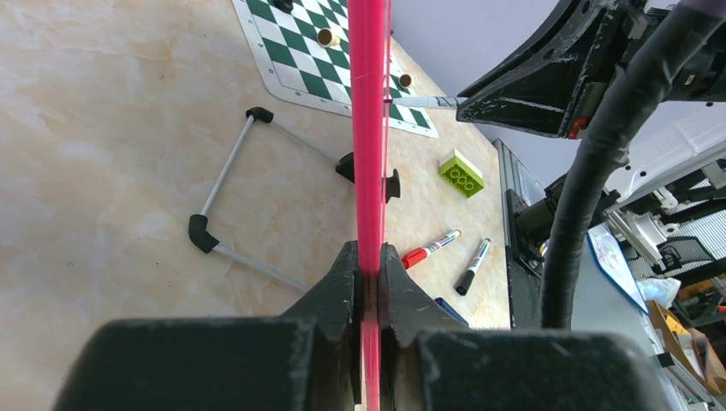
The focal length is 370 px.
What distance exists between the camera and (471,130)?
0.768 meters

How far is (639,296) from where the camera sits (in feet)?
3.206

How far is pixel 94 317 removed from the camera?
0.176 m

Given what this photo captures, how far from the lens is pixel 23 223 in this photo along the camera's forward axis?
177 millimetres

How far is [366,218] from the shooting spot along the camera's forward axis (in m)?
0.093

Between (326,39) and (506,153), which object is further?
(506,153)

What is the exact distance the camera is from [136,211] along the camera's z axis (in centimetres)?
21.6

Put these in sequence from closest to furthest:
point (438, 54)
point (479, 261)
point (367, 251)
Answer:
point (367, 251)
point (479, 261)
point (438, 54)

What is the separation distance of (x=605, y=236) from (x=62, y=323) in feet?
4.106

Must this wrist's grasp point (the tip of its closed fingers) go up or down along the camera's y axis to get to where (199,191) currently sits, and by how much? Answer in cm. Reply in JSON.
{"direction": "up", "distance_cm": 2.9}

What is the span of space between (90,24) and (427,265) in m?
0.353

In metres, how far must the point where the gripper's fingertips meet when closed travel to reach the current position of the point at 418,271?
0.238

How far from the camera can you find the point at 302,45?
1.518ft

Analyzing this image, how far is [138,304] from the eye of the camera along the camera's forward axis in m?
0.192

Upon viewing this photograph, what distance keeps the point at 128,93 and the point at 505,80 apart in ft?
0.884

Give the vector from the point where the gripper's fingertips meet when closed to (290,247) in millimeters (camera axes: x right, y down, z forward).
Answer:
(-60, 13, 132)

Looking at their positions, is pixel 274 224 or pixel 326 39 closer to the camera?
pixel 274 224

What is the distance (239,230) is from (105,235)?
7.9 centimetres

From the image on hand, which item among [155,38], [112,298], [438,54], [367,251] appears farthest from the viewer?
[438,54]

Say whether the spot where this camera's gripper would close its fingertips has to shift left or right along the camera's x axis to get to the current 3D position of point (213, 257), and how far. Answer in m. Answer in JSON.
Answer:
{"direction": "left", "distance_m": 0.099}

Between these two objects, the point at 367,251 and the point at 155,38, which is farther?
the point at 155,38

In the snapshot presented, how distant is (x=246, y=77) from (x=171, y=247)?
0.200 metres

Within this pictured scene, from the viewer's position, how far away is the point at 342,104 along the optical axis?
17.82 inches

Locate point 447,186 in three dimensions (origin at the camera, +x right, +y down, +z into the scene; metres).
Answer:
(0.113, -0.028, 0.538)

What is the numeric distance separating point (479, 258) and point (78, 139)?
0.411 meters

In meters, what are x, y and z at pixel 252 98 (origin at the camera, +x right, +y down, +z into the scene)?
(-0.109, -0.100, 0.344)

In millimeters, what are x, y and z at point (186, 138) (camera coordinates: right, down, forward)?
(-133, -49, 268)
